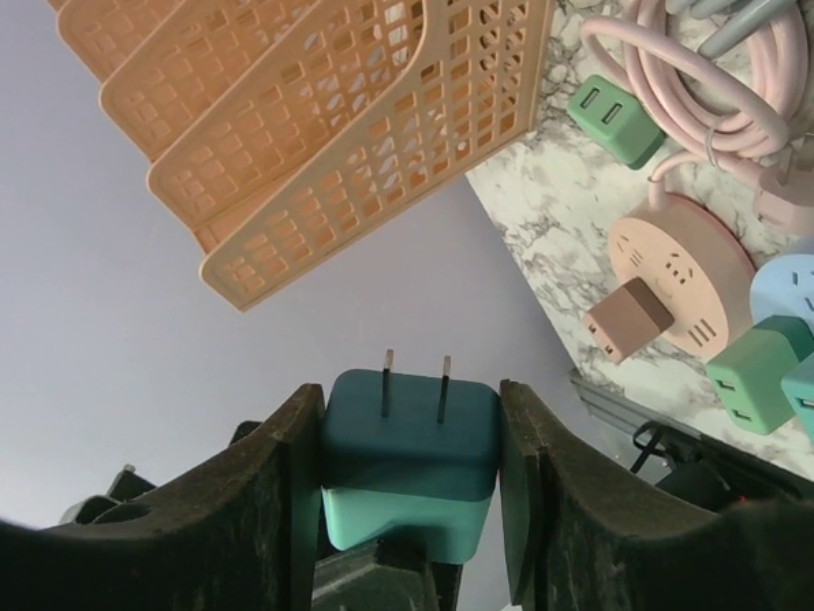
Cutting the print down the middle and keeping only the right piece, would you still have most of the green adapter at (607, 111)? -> Yes.
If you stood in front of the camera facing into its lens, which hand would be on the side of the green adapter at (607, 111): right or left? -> Left.
